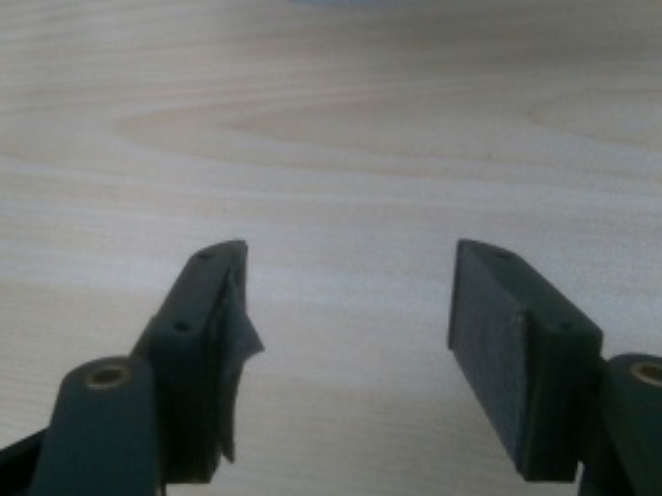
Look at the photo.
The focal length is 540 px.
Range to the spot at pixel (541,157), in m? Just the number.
0.158
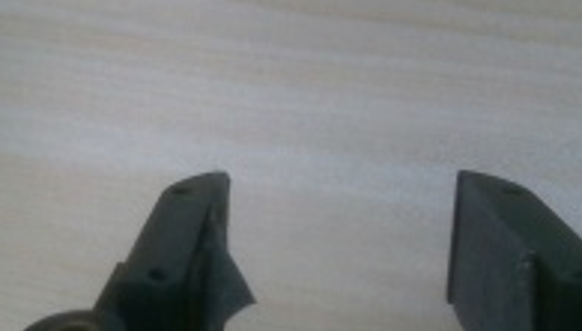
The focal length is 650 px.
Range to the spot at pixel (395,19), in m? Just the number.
0.163
